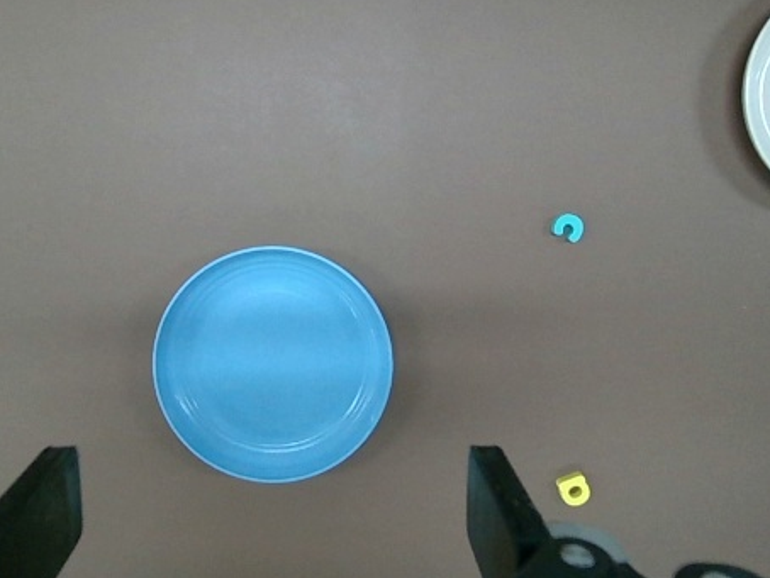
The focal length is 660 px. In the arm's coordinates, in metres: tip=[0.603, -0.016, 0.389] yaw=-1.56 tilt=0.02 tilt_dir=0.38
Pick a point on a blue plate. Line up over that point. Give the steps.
Blue plate: at (272, 348)
Going straight down, the gripper lands at: (309, 256)
Offset right in the picture ≈ -0.033 m
Offset up in the picture ≈ -0.080 m
Picture right, in the arm's axes = (cos(yaw), sin(yaw)) = (cos(-1.56), sin(-1.56)) = (0.011, -1.000)
Picture up, in the arm's axes = (-sin(yaw), cos(yaw)) = (1.000, 0.011)
Move = offset right * picture right + offset up * picture up = -0.033 * (0.011, -1.000) + (-0.080) * (1.000, 0.011) = (-0.080, 0.032) m
Goal = tip + move = (0.603, -0.016) + (-0.080, 0.032) = (0.523, 0.016) m
Distance to move = sqrt((-0.080)^2 + 0.032^2) = 0.086 m
Already lined up (within 0.02 m)? 0.086 >= 0.02, so no
